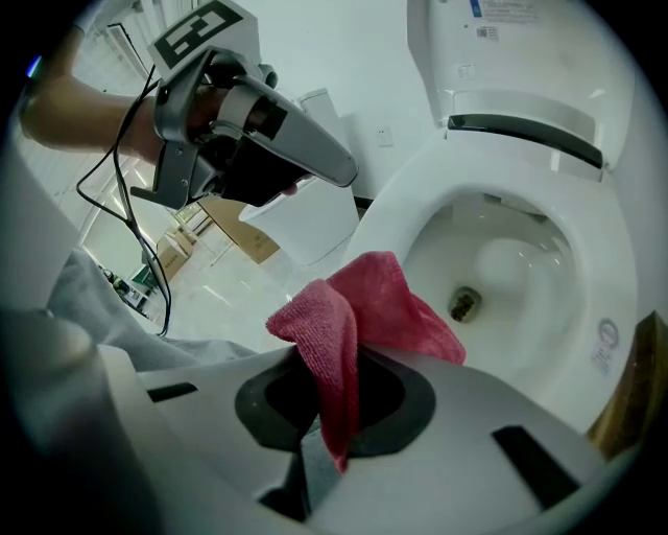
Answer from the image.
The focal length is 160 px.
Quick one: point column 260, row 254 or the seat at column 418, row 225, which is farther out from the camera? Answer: point column 260, row 254
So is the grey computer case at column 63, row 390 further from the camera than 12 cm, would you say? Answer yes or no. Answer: grey computer case not visible
